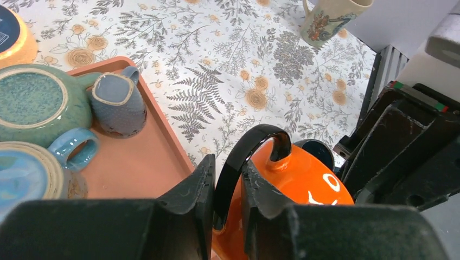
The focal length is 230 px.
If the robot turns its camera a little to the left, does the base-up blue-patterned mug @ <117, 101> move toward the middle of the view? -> Yes.
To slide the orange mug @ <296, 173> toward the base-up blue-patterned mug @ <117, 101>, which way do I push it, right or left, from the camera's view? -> Left.
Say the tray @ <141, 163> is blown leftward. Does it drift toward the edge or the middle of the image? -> The edge.
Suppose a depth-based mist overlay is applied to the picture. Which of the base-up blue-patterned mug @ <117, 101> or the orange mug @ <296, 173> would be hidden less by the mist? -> The orange mug.
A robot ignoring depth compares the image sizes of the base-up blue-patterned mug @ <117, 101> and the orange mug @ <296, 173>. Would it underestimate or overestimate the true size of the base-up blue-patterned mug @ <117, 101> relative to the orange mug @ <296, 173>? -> Underestimate.
